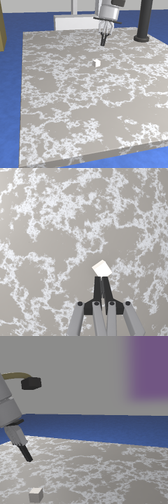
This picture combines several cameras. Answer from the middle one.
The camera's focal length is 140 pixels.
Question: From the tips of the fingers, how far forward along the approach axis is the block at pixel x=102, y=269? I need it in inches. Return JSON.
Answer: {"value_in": 2.6}

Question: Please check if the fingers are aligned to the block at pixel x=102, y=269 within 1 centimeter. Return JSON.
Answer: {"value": false}

